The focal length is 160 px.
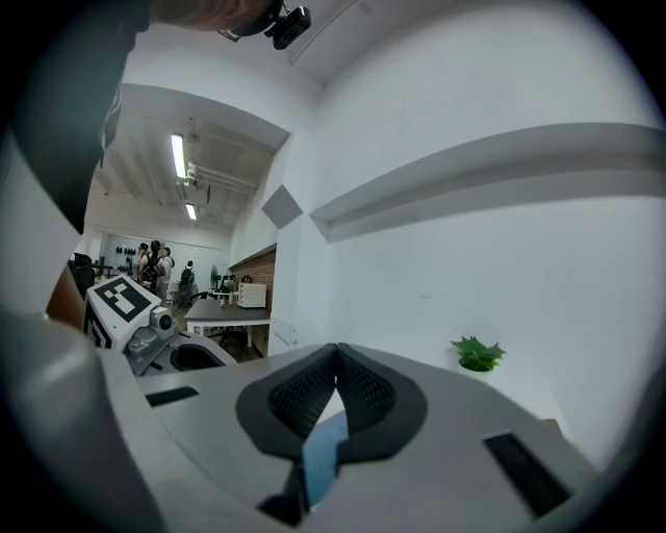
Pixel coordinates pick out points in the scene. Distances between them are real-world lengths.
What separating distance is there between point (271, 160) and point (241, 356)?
2.957 meters

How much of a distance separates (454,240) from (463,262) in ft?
0.264

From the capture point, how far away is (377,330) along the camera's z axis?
0.641 meters

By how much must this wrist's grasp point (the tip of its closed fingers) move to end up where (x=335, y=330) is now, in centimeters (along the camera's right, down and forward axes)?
(0.5, 29.7, 72.2)

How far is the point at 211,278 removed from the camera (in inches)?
141.09

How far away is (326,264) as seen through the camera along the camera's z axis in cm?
93.8

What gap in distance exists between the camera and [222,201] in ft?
10.424

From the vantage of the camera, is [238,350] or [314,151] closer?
[314,151]

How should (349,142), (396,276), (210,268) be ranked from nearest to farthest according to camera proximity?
(396,276) < (349,142) < (210,268)

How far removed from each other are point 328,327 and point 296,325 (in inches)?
7.56

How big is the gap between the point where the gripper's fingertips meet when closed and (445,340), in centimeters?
53.5

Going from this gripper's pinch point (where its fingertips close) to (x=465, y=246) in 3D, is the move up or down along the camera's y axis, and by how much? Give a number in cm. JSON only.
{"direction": "up", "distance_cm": 12.1}

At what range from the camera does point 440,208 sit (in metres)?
0.492

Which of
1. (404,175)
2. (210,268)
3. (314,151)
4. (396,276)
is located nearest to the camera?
(404,175)

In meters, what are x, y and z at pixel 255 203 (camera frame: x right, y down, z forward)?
(-1.364, -1.077, 2.385)

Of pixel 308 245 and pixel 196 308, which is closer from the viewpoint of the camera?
pixel 308 245

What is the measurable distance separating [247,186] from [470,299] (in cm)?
325.0

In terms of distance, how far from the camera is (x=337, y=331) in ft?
2.680

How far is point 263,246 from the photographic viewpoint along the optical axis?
1.619 metres

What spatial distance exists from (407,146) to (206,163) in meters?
3.320

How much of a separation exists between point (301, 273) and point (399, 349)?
0.593 meters

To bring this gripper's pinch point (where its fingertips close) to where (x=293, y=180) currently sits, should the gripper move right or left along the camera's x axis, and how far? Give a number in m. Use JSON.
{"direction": "left", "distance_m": 0.237}

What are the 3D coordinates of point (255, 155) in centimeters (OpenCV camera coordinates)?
(-129.5, -179.4, 205.2)

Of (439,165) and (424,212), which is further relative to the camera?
(424,212)

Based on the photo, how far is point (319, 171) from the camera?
84.1 centimetres

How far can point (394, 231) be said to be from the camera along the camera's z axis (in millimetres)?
631

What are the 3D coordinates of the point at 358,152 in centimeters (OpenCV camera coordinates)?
(10.2, -52.2, 61.9)
